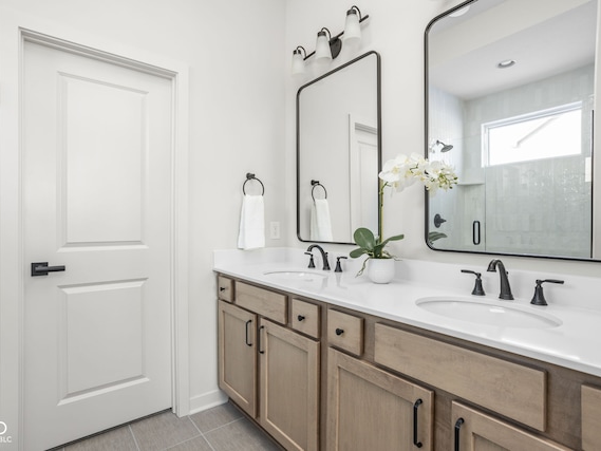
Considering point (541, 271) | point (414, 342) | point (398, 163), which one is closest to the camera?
point (414, 342)

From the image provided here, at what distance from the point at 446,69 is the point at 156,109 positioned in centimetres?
153

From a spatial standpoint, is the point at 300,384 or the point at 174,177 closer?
the point at 300,384

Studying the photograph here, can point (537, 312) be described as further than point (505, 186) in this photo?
No

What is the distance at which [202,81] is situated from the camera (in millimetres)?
2036

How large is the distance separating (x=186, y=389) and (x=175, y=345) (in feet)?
0.86

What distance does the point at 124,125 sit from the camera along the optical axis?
1834mm

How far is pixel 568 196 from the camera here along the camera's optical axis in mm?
1120

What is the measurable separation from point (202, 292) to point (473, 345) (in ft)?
5.18

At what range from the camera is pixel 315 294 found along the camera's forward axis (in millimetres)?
1285

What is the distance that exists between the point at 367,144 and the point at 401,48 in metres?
0.48

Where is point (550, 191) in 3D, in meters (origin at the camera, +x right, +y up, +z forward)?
(0.87, 0.12, 1.16)

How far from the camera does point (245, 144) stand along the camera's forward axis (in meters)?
2.20

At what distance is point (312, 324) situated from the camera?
4.34ft

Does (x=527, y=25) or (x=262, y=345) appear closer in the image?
(x=527, y=25)

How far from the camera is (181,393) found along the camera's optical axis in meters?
1.94

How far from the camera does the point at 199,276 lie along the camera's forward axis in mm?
2017

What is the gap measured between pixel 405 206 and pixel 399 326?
0.75 meters

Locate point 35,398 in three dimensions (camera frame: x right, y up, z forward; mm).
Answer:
(-1270, -830, 1606)

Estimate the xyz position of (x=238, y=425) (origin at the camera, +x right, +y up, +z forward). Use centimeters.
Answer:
(-34, -110, 185)

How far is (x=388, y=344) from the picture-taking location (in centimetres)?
103

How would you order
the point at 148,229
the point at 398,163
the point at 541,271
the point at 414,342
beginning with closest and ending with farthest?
the point at 414,342 → the point at 541,271 → the point at 398,163 → the point at 148,229

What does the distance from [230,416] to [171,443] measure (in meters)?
0.35
